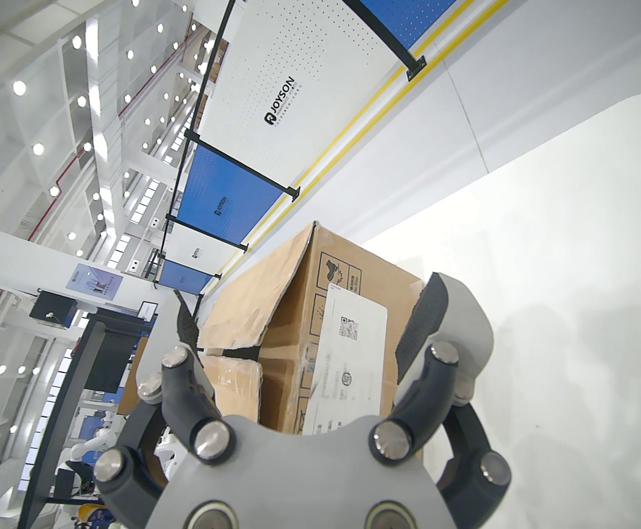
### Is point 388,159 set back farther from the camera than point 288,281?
Yes.

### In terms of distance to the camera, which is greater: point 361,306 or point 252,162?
Point 252,162.

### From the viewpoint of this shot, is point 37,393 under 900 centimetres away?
Yes.

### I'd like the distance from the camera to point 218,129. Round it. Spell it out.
Two hundred centimetres.

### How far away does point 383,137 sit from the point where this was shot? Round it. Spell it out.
One hundred fifty-seven centimetres.

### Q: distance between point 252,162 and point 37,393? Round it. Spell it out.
Five hundred thirty-three centimetres.

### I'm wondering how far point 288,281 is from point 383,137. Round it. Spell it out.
One hundred seventy-two centimetres.

